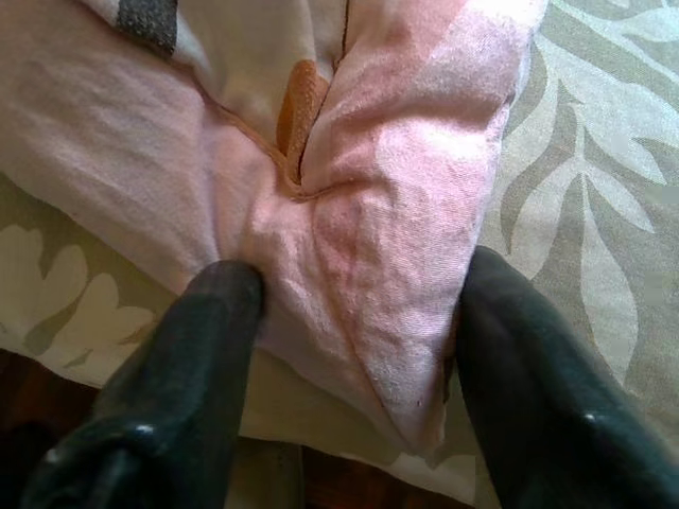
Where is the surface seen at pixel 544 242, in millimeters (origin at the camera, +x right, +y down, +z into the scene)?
(51, -2, 102)

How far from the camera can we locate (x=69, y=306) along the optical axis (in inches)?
4.71

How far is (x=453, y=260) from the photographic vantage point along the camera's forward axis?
0.080 metres

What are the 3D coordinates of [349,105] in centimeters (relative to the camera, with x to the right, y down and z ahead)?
(0.3, -2.9, 8.5)

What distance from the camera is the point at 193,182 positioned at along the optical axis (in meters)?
0.101

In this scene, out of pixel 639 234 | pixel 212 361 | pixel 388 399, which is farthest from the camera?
pixel 639 234

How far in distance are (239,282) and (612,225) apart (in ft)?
0.301

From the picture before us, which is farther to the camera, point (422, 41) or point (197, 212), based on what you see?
point (197, 212)

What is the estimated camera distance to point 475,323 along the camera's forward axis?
0.252 feet

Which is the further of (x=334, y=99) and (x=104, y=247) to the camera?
(x=104, y=247)

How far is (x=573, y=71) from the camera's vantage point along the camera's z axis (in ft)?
0.358

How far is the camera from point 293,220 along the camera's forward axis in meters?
0.094

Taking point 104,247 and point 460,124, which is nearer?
point 460,124

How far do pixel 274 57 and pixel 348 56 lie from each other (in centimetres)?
1.8

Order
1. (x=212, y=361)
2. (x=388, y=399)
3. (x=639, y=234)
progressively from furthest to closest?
(x=639, y=234), (x=388, y=399), (x=212, y=361)

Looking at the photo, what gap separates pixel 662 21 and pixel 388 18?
0.087 meters

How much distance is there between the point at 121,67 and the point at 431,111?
0.229ft

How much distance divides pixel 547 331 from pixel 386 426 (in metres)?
0.042

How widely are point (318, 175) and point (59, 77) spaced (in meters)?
0.062

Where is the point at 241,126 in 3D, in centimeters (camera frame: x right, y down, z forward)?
(-2.2, -3.0, 10.4)

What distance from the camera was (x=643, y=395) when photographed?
10.3cm

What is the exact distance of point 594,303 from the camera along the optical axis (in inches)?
4.06

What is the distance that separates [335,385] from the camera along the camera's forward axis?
0.093 m
